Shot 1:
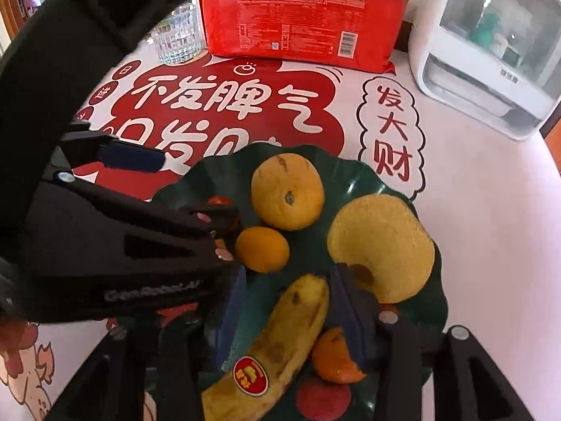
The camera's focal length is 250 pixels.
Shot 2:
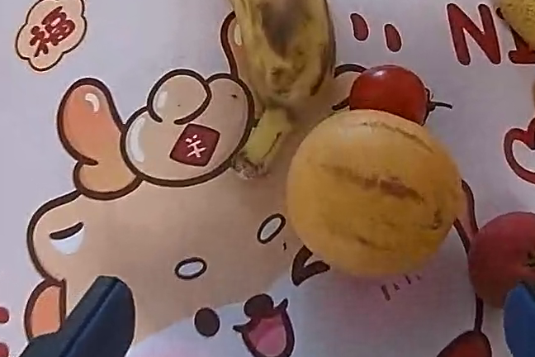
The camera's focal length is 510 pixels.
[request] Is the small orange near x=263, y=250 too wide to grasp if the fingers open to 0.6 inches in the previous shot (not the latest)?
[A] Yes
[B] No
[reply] A
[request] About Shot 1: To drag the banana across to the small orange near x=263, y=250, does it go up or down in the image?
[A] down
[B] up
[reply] B
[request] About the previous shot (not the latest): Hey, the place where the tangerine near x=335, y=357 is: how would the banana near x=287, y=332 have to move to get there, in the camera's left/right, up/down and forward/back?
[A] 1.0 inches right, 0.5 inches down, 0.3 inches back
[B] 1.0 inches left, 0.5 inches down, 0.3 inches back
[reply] A
